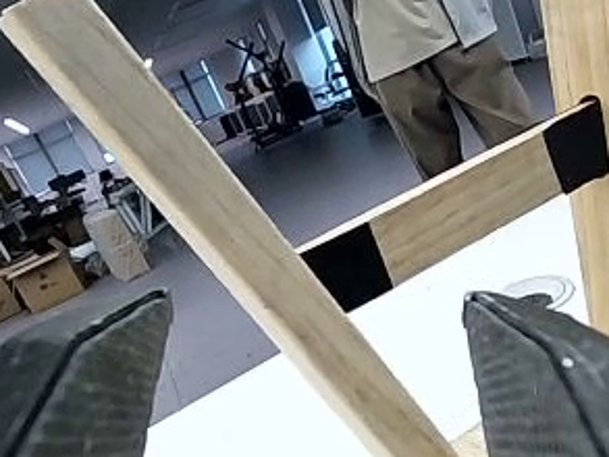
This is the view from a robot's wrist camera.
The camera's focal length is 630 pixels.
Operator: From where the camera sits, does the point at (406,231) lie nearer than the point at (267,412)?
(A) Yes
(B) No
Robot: A
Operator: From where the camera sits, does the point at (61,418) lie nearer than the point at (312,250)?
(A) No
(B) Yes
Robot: B
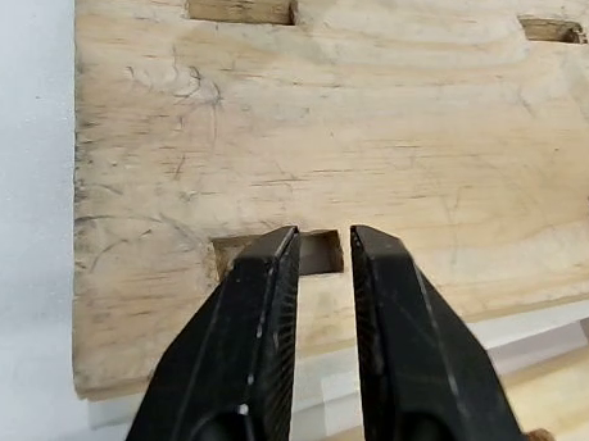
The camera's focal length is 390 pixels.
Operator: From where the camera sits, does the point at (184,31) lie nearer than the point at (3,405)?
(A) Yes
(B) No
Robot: B
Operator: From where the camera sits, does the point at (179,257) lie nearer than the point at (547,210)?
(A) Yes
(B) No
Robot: A
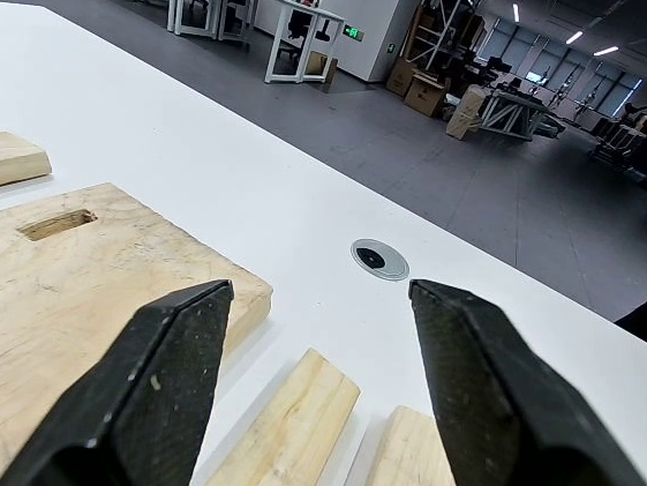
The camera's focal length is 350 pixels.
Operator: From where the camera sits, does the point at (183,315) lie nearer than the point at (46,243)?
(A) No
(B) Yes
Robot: B
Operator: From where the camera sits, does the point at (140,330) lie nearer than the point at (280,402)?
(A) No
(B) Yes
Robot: B
